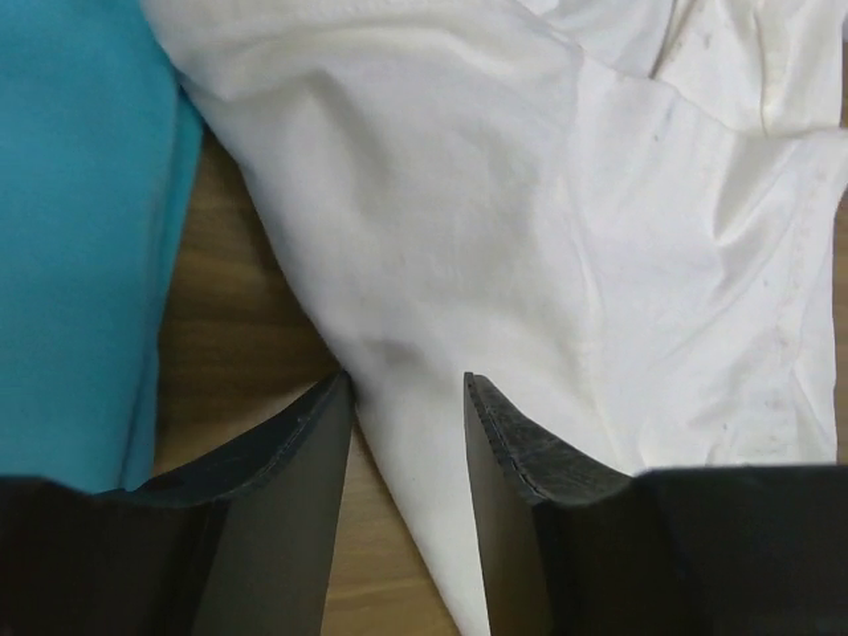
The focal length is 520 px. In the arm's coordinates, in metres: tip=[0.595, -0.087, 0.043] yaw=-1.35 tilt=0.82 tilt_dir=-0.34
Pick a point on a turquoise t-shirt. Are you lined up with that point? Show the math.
Turquoise t-shirt: at (98, 122)
Where the gripper would land, going straight down: (402, 378)
Offset right in the picture ≈ -0.067 m
Offset up in the picture ≈ 0.065 m
Picture right, in the arm's axes = (cos(yaw), sin(yaw)) = (cos(-1.35), sin(-1.35)) = (0.219, -0.976)
Picture up, in the arm's axes = (-sin(yaw), cos(yaw)) = (0.976, 0.219)
Move = offset right · picture right + offset up · picture up = -0.067 · (0.219, -0.976) + 0.065 · (0.976, 0.219) = (0.049, 0.080) m
New position = tip + move = (0.595, -0.087) + (0.049, 0.080) = (0.644, -0.007) m
Distance to move = √(0.049² + 0.080²) = 0.094 m
Lined up (within 0.02 m)? 0.094 ≥ 0.02, so no
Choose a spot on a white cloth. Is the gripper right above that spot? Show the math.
White cloth: at (566, 199)
Where the gripper would land, going straight down: (402, 378)
Offset right in the picture ≈ 0.057 m
Offset up in the picture ≈ 0.052 m
Picture right, in the arm's axes = (cos(yaw), sin(yaw)) = (cos(-1.35), sin(-1.35)) = (0.219, -0.976)
Picture up, in the arm's axes = (-sin(yaw), cos(yaw)) = (0.976, 0.219)
Move = offset right · picture right + offset up · picture up = 0.057 · (0.219, -0.976) + 0.052 · (0.976, 0.219) = (0.063, -0.044) m
New position = tip + move = (0.595, -0.087) + (0.063, -0.044) = (0.658, -0.131) m
Distance to move = √(0.063² + (-0.044)²) = 0.077 m
Lined up (within 0.02 m)? 0.077 ≥ 0.02, so no
